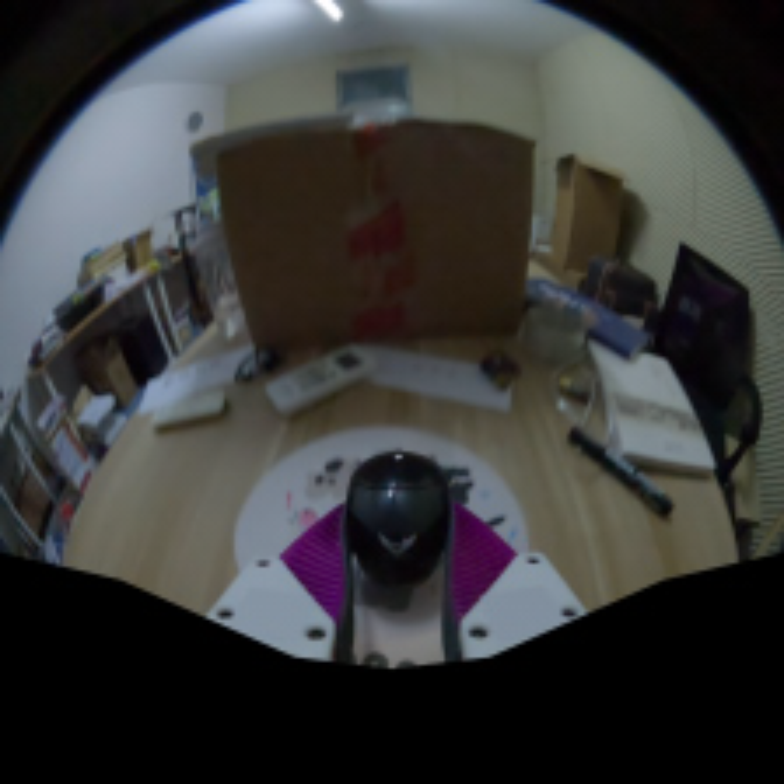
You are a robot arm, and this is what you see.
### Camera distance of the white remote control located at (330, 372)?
About 37.0 cm.

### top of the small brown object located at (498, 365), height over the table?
About 1.5 cm.

